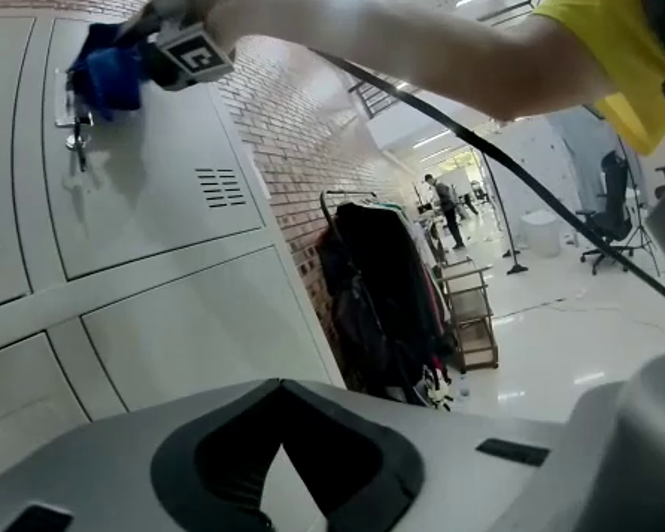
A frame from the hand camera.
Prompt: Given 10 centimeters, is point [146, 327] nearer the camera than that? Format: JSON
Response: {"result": false}

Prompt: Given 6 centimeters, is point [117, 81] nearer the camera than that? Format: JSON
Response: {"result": false}

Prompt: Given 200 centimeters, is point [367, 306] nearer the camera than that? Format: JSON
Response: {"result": true}

